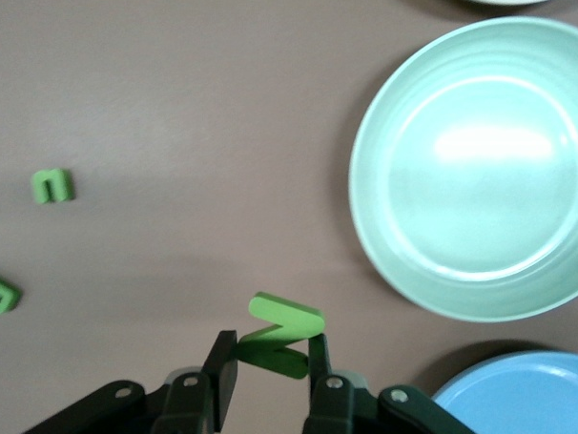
**Question:** delta depth pixel x=62, y=174 vs the green letter at x=279, y=333?
**Answer:** 12.4 cm.

**Question:** How far back from the lens is pixel x=425, y=433?
**Answer:** 9.1 cm.

**Question:** What depth does the camera see pixel x=367, y=61 at?
**Answer:** 25.9 cm.

**Question:** Quick one: depth of pixel x=454, y=282?
**Answer:** 26.7 cm.

**Question:** How far away does pixel x=518, y=38 sit from the point where this was shot?
**Answer:** 23.6 cm.

**Question:** What distance separates pixel x=504, y=42 from the camera?
**Answer:** 23.9 cm.

**Question:** How far away does pixel x=190, y=251 sit from the point where this was shot?
**Answer:** 28.5 cm.

